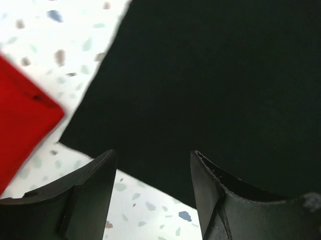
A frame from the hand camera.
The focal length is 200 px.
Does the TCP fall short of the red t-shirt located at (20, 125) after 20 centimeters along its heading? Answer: nope
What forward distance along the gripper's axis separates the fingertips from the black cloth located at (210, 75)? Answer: Ignoring sideways offset, the black cloth located at (210, 75) is ahead of the fingertips along the gripper's pointing direction by 13.4 centimeters.
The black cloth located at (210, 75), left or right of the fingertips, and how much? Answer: Measured left/right from the fingertips, the black cloth located at (210, 75) sits 7.1 centimeters to the right.
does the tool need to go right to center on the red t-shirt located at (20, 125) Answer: nope
